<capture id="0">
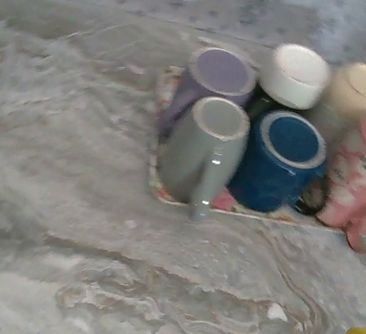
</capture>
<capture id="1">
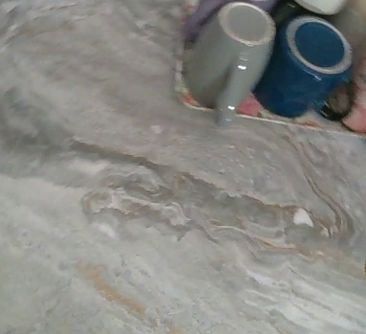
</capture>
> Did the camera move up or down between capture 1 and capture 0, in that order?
up
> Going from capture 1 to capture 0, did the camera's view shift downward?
no
